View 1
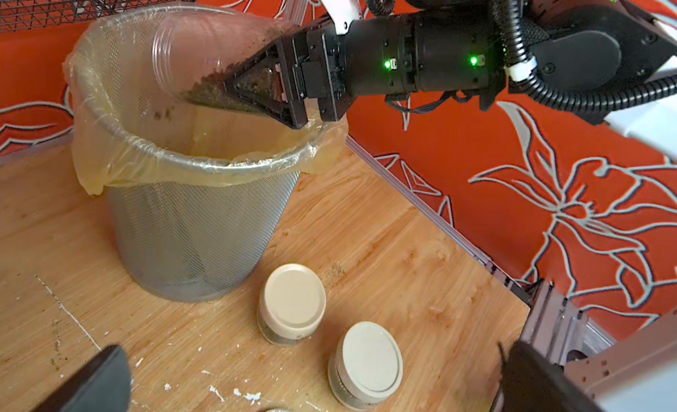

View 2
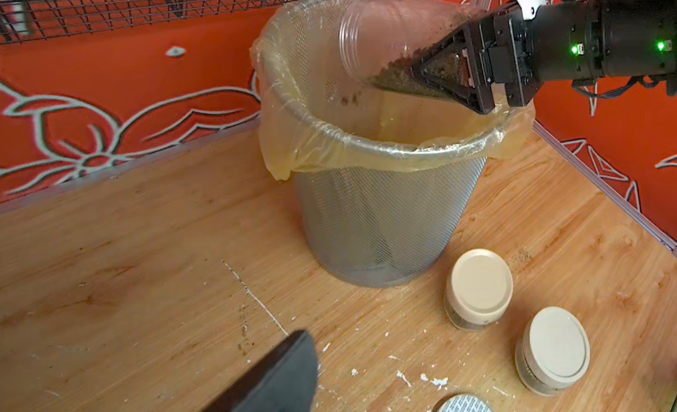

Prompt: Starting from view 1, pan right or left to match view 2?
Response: Left

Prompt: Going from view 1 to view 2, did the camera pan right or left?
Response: Left

